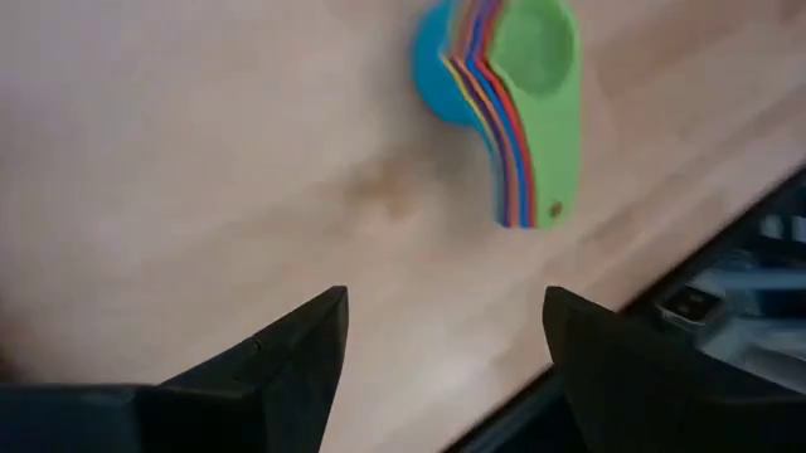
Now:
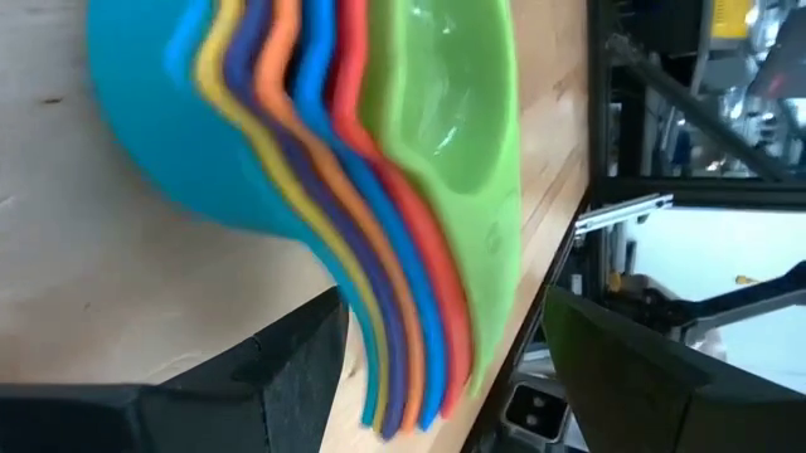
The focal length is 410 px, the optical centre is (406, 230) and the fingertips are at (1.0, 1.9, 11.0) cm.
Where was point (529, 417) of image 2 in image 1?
[681, 306]
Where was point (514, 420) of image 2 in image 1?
[667, 307]
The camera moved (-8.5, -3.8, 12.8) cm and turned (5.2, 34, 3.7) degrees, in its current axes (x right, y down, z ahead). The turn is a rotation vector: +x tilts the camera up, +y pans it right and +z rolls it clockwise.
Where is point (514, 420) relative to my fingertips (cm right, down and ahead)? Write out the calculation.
Match in image 1: (667, 307)
Lens distortion: small
Without the rotation = (667, 307) rotated by (-5.2, -34, -3.7) degrees = (402, 324)
Parallax in x = 402 − 514 = -112 px
Pixels from centre = 402 − 406 = -4 px
Depth = (focal length × move right − pixels from centre × move ahead) / parallax = (410 × (-8.5) − (-4) × 12.8) / (-112) = (-3485 − (-51.2)) / (-112) = -3433.8 / (-112) = 30.7 cm
Right of the camera = (x − centre x) × depth / focal length = (514 − 406) × 30.7 / 410 = 8.1 cm
Down from the camera = (y − centre y) × depth / focal length = (420 − 230) × 30.7 / 410 = 14.2 cm
From the fingertips = (right, down, depth) − fingertips = (8.1, 14.2, 30.7) − (1.0, 1.9, 11.0) = (7.1, 12.3, 19.7) cm
Between the fingers? no
